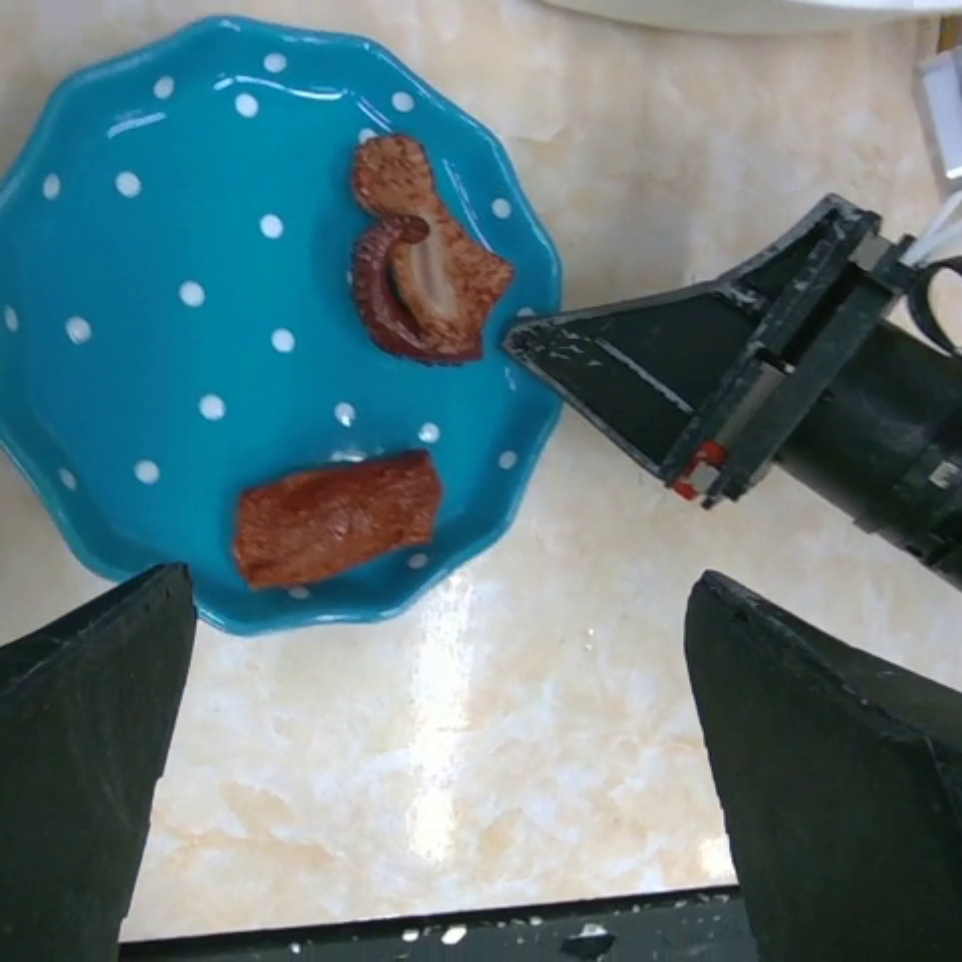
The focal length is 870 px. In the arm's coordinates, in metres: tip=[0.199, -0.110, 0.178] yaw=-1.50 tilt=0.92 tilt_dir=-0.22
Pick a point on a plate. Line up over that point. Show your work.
Plate: pixel (189, 375)
Where the gripper would land: (277, 538)
Offset right in the picture ≈ -0.026 m
Offset up in the picture ≈ 0.053 m
Picture right, in the arm's axes = (cos(yaw), sin(yaw)) = (cos(-1.50), sin(-1.50)) = (0.071, -0.997)
Picture up, in the arm's axes = (-sin(yaw), cos(yaw)) = (0.997, 0.071)
Move = offset right × picture right + offset up × picture up = -0.026 × (0.071, -0.997) + 0.053 × (0.997, 0.071) = (0.051, 0.030) m
New position = tip + move = (0.199, -0.110) + (0.051, 0.030) = (0.250, -0.080) m
Distance to move = √(0.051² + 0.030²) = 0.059 m
Lined up before moving (within 0.02 m)? 0.059 ≥ 0.02, so no
